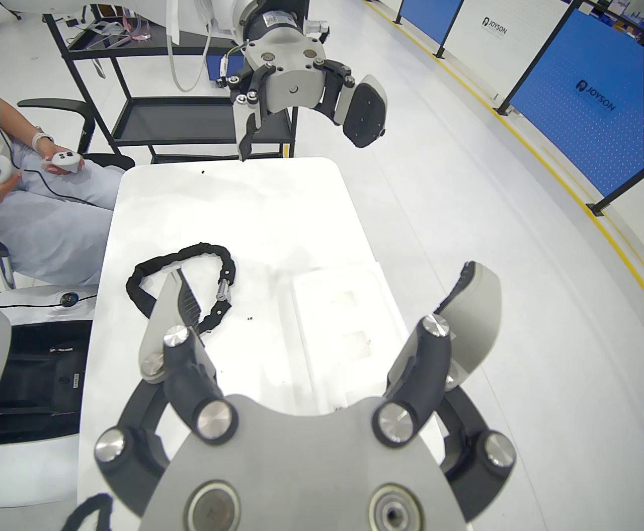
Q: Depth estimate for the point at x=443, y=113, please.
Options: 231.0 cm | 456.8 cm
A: 231.0 cm
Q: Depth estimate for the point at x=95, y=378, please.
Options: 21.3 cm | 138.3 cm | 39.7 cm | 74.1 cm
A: 39.7 cm
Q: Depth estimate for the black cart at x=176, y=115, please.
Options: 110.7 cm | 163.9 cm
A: 110.7 cm
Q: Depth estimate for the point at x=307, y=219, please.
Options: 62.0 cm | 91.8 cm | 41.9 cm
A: 62.0 cm
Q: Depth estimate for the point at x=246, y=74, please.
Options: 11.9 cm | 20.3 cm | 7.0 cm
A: 20.3 cm
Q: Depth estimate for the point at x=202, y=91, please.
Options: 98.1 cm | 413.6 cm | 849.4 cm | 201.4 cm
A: 201.4 cm
